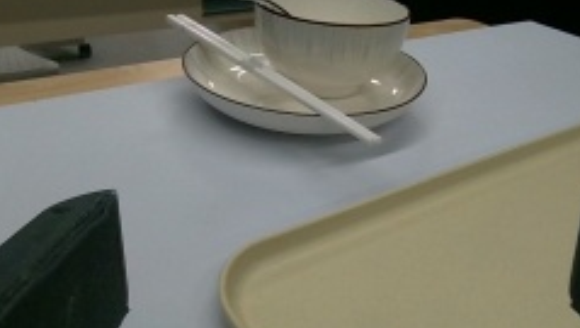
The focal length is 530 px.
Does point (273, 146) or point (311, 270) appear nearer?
point (311, 270)

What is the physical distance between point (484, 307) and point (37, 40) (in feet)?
4.37

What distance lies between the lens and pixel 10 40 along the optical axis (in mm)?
1264

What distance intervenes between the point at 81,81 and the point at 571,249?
401 mm

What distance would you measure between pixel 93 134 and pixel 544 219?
0.915 ft

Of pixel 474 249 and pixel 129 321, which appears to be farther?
pixel 474 249

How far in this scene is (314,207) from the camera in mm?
290

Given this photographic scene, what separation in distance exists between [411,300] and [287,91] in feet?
0.52

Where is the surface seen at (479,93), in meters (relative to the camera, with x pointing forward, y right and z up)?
(0.453, 0.163, 0.060)

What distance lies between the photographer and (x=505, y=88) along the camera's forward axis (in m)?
0.47

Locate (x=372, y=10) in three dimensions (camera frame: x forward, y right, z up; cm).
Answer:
(42.2, 6.6, 12.1)

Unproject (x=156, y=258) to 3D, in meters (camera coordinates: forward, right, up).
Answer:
(0.245, -0.062, -0.044)

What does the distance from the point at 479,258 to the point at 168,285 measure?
0.489 ft

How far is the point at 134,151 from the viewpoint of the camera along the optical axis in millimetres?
328

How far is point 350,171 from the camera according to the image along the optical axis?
32.7 centimetres

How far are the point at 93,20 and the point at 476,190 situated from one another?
1254mm

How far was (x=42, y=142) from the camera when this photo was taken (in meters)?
0.33

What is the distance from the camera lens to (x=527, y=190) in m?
0.32

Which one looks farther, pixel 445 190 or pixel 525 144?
pixel 525 144

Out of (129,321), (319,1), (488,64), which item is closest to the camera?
(129,321)

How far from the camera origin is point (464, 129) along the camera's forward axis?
38.8cm

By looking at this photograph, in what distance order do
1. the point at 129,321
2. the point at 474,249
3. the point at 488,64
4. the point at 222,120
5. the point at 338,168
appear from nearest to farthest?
1. the point at 129,321
2. the point at 474,249
3. the point at 338,168
4. the point at 222,120
5. the point at 488,64

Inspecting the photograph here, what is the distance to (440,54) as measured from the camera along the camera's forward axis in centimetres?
53.6
